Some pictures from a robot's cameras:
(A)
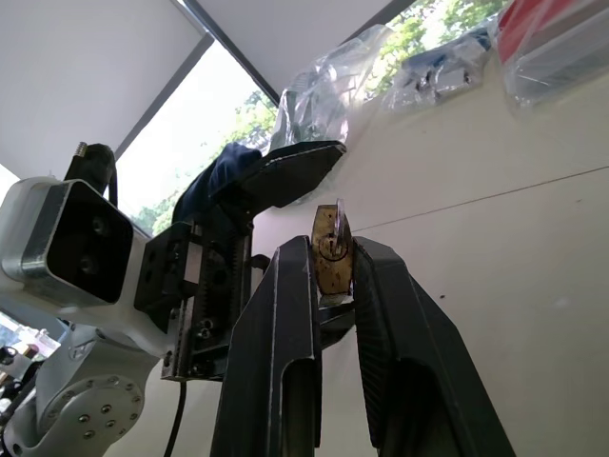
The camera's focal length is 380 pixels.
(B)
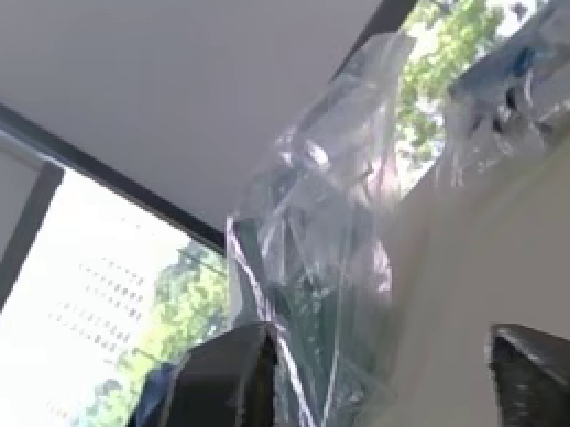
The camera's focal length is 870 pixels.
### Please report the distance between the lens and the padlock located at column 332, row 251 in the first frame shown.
0.097 m

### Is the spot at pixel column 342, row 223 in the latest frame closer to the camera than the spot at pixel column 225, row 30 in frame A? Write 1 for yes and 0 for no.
1

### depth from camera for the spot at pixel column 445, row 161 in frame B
0.547 m

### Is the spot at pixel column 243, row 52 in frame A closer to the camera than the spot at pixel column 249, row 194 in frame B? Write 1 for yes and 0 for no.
0

